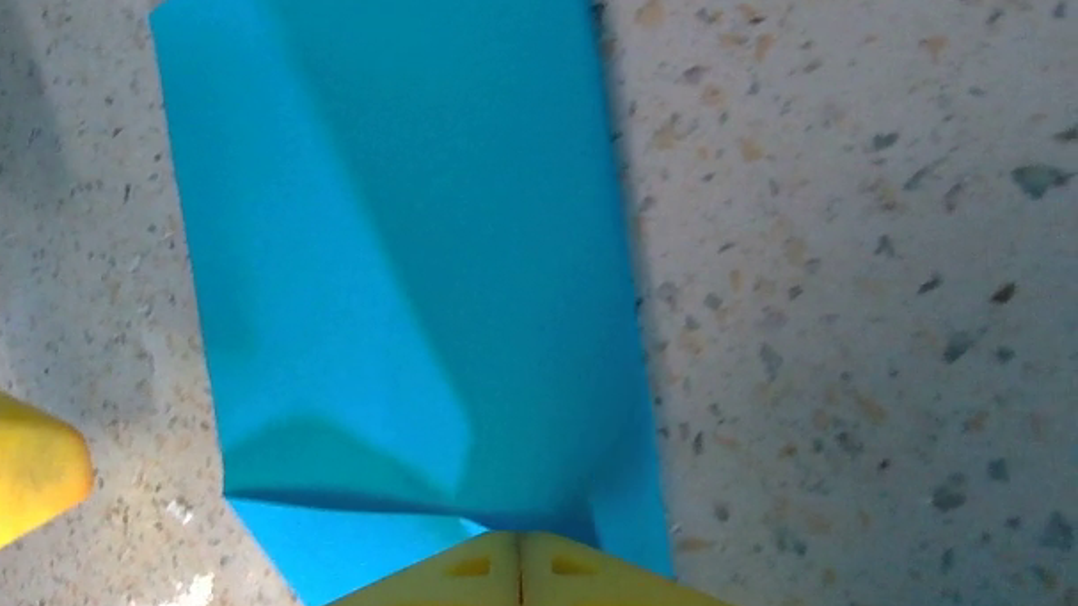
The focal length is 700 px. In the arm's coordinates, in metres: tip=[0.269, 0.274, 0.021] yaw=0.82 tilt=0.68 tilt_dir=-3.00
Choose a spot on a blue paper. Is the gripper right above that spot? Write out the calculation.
Blue paper: at (380, 70)
Going straight down, the gripper lands at: (565, 538)
Error right in the image ≈ -0.034 m
Error up in the image ≈ 0.074 m
Image right, in the arm's axes = (cos(yaw), sin(yaw)) = (cos(0.82), sin(0.82)) = (0.682, 0.731)
Image up, in the arm's axes = (-sin(yaw), cos(yaw)) = (-0.731, 0.682)
Move = error right × image right + error up × image up = -0.034 × (0.682, 0.731) + 0.074 × (-0.731, 0.682) = (-0.077, 0.026) m
Goal = tip + move = (0.269, 0.274) + (-0.077, 0.026) = (0.192, 0.300) m
Distance to move = √((-0.077)² + 0.026²) = 0.081 m
Lined up (within 0.02 m)? 0.081 ≥ 0.02, so no
